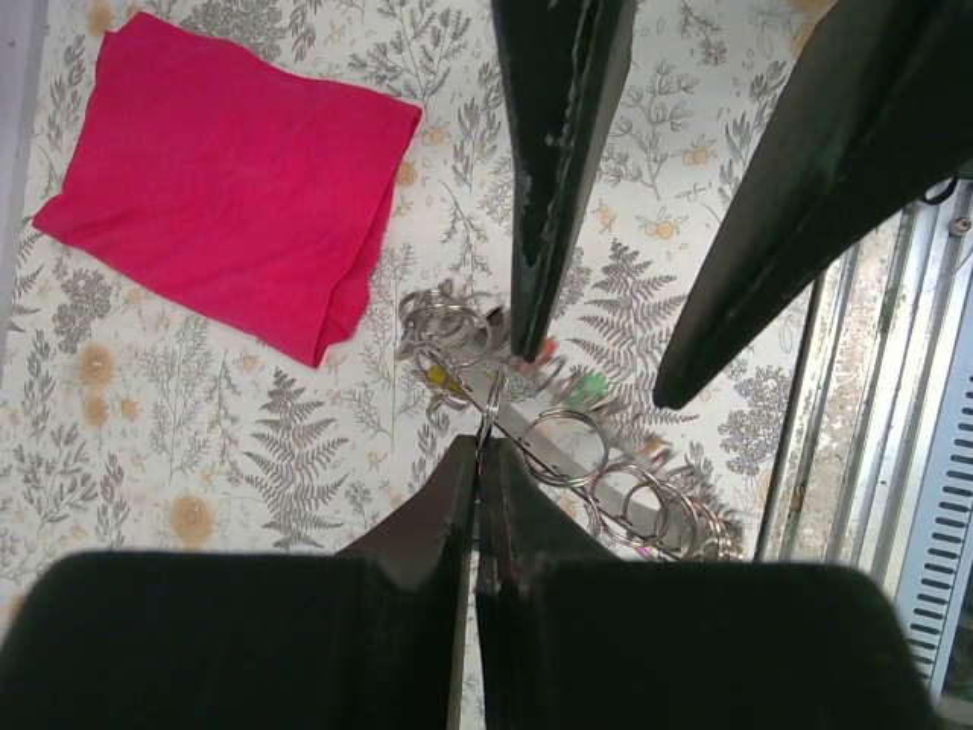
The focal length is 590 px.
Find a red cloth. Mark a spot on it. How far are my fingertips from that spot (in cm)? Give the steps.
Where the fingertips would meet: pixel (475, 447), depth ~ 14.9 cm
Red cloth: pixel (231, 181), depth ~ 49.1 cm
Forward = object depth - fingertip depth = 49.1 - 14.9 = 34.2 cm
Right of the fingertips ~ -21.2 cm
Down from the fingertips ~ -17.9 cm
Straight-line distance = sqrt(forward**2 + right**2 + down**2) = sqrt(34.2**2 + (-21.2)**2 + (-17.9)**2) = 44.0 cm
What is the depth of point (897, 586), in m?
0.406
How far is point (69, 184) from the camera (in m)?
0.520
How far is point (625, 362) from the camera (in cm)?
44.3
